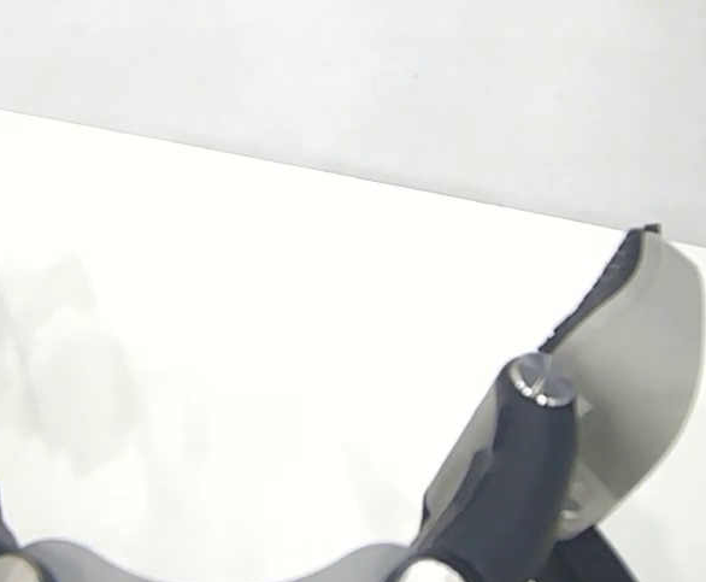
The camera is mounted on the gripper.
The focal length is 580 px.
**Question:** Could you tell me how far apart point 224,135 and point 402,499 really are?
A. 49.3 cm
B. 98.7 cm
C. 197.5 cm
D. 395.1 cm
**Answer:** B

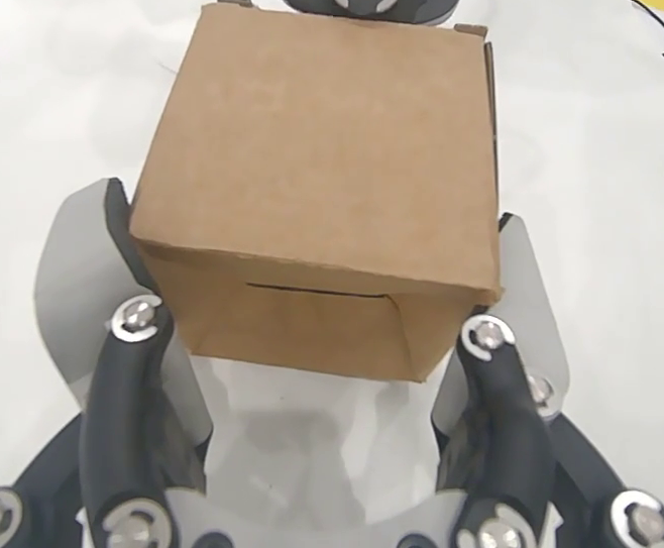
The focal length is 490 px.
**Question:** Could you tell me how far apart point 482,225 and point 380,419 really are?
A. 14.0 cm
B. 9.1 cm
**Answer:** B

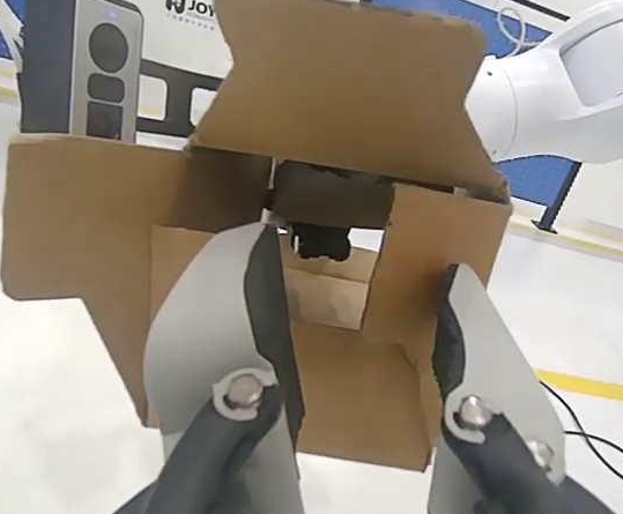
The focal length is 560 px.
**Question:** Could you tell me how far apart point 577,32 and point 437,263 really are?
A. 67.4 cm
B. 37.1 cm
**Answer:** B

